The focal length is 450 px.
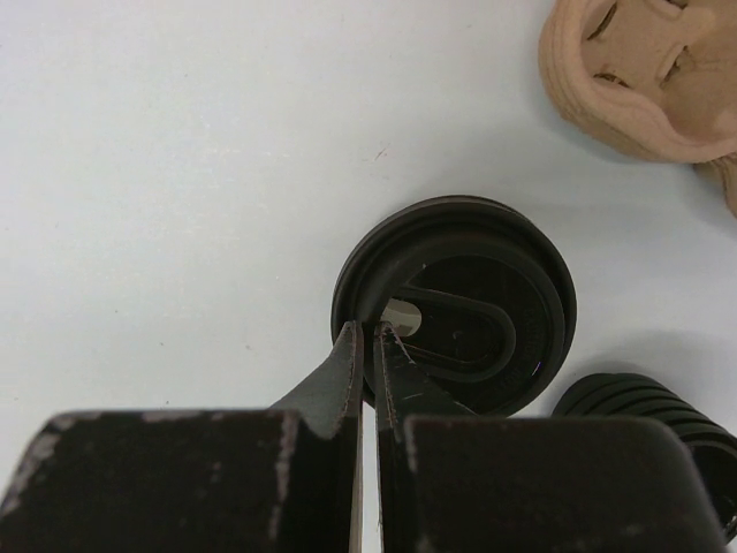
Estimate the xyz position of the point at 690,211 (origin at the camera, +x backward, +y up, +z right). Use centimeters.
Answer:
(-27.0, 4.1, 19.2)

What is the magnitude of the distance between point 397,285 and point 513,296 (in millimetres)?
42

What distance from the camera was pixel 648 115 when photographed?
192 millimetres

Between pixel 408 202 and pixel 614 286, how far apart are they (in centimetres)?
14.1

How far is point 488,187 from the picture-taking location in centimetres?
25.8

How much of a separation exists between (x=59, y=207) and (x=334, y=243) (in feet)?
0.500

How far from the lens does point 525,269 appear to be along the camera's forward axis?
151mm

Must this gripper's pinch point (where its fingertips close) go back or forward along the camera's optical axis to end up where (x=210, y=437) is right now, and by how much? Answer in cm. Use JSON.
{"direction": "back", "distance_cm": 11.6}

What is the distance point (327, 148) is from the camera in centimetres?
24.6

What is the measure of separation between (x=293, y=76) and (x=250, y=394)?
18.8cm

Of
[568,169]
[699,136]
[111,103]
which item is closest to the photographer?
[699,136]

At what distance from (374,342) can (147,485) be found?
3.63 inches

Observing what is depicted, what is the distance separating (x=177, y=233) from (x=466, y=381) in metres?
0.182

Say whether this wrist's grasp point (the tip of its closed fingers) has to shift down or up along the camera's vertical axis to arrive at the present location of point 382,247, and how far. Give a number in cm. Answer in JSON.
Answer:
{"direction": "up", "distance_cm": 2.8}

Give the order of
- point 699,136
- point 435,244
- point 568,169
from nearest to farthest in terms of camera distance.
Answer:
point 435,244
point 699,136
point 568,169

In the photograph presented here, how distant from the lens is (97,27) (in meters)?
0.223

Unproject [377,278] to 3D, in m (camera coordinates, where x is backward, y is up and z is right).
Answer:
(-0.149, 0.000, 0.001)

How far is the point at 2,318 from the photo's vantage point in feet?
0.851

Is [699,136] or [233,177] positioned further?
[233,177]

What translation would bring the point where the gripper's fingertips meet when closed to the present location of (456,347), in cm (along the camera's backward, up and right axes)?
(-1.1, -0.7, 3.1)

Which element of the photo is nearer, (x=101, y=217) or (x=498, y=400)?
(x=498, y=400)

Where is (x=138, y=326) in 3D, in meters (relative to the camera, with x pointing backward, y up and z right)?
(-0.266, -0.028, -0.140)

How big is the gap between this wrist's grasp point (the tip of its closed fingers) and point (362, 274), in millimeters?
19

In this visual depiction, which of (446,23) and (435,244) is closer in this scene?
(435,244)

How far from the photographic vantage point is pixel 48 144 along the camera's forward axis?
9.30 inches

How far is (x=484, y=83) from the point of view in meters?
0.243

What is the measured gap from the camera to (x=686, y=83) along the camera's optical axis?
0.219m
